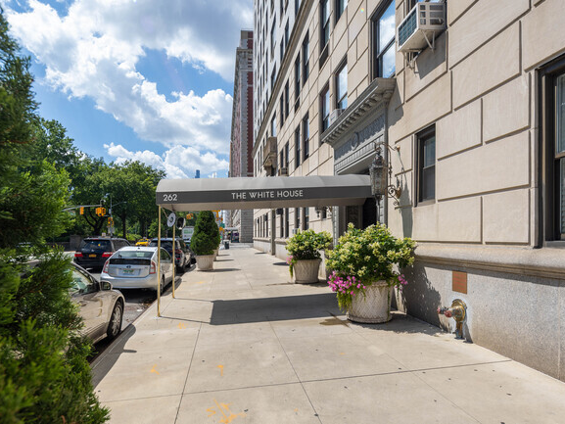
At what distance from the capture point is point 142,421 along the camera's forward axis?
3.52 m

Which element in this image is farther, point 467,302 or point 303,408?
point 467,302

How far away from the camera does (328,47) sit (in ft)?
45.0

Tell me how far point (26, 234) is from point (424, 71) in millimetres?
7269

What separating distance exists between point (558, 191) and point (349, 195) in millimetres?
4755

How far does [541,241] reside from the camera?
4554mm

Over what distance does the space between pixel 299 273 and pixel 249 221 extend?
48.3 metres

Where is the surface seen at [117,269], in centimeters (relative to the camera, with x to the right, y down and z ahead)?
(-506, 177, 1112)

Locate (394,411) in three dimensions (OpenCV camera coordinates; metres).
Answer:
(1.10, 1.96, 3.57)

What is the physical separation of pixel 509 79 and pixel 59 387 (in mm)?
6041

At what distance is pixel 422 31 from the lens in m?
6.75

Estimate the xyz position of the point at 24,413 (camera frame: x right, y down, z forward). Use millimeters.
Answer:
(-1073, 841, 1517)

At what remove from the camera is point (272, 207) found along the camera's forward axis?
38.5 feet

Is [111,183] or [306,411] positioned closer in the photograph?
[306,411]

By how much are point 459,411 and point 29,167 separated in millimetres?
4201

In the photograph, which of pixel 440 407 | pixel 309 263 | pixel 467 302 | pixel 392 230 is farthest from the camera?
pixel 309 263

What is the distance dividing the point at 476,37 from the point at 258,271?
1287 centimetres

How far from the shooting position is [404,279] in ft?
24.2

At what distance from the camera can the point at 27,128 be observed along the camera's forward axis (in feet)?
6.37

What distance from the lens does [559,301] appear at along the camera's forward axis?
414cm

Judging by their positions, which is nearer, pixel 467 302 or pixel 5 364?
pixel 5 364

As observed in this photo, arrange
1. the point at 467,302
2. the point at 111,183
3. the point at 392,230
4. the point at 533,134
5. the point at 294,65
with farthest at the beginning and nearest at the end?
1. the point at 111,183
2. the point at 294,65
3. the point at 392,230
4. the point at 467,302
5. the point at 533,134

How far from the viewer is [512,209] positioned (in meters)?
4.96
